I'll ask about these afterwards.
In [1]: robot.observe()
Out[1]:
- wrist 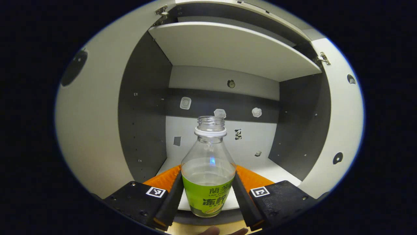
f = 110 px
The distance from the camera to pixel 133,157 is 15 cm.
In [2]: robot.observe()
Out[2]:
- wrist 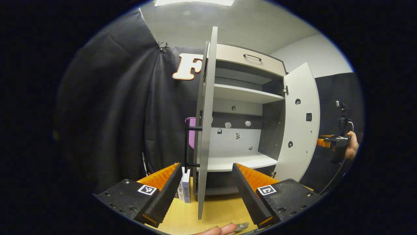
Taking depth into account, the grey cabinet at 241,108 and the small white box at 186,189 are 70 cm apart.
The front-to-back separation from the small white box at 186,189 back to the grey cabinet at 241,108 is 32 cm.
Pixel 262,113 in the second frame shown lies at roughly 75 cm from the camera.
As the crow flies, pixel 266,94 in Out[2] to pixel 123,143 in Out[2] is 87 cm.
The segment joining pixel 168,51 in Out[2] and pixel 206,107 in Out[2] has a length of 96 cm.
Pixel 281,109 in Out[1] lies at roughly 38 cm from the camera.
